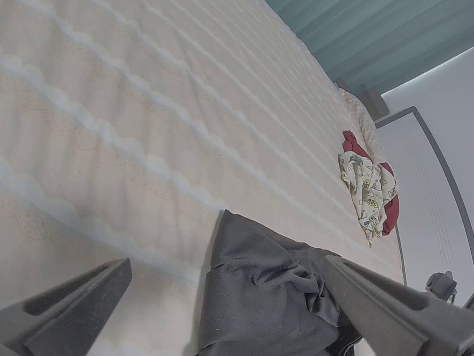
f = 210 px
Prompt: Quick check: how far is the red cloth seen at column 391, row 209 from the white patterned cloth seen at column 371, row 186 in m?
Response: The white patterned cloth seen at column 371, row 186 lies at a distance from the red cloth seen at column 391, row 209 of about 0.189 m.

